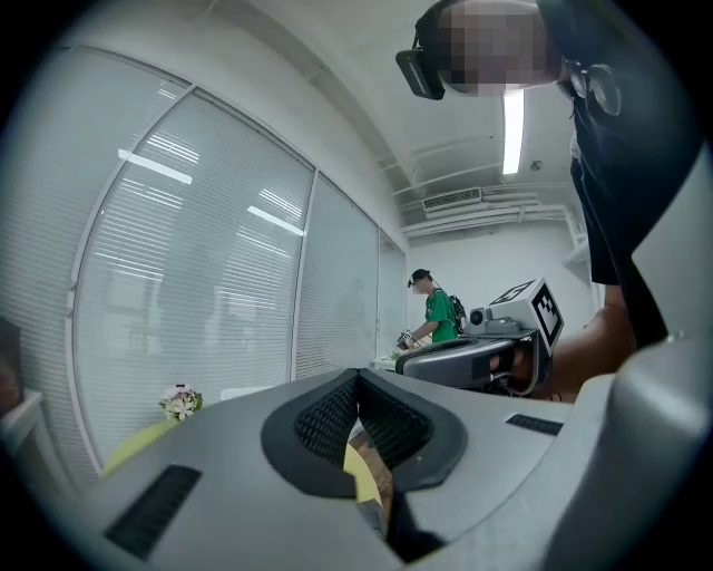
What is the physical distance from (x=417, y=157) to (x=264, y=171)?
2.022m

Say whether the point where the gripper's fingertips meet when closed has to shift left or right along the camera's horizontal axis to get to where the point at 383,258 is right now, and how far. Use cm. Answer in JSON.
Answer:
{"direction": "right", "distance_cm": 32.8}

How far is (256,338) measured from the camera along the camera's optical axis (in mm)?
800

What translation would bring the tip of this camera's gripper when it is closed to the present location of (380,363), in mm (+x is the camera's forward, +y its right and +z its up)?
(1551, 230, -756)

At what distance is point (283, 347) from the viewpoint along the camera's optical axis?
0.923 meters

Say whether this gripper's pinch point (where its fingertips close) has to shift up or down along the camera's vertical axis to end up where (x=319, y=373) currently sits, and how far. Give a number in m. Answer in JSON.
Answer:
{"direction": "down", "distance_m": 0.565}

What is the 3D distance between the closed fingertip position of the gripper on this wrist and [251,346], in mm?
909

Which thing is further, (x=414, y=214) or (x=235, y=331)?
(x=414, y=214)

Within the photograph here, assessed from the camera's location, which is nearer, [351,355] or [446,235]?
[351,355]

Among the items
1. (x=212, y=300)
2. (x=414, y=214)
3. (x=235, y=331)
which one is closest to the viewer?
(x=212, y=300)

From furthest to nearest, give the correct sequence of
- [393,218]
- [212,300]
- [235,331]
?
1. [393,218]
2. [235,331]
3. [212,300]

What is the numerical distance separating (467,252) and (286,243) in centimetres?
284.1

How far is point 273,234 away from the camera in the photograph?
92.1 cm

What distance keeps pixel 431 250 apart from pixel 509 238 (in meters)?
1.405

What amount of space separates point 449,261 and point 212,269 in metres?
3.099

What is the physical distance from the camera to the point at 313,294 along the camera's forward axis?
1136 millimetres

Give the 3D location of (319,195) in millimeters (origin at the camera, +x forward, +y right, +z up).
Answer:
(1246, -311, 729)

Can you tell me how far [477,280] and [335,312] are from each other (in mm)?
2425

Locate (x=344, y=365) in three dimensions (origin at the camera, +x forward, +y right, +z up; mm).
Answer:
(1327, -108, -665)

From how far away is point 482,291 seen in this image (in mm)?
2347

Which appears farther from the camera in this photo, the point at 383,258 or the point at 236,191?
the point at 383,258

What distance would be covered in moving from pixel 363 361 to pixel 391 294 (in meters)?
1.004

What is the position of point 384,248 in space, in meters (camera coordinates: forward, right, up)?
(2.176, 0.360, 0.499)

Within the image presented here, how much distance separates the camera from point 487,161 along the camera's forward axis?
175.1cm

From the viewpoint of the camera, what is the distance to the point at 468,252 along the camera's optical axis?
2.570 m

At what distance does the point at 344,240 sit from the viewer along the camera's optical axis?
147.7 cm

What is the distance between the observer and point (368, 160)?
2.007 m
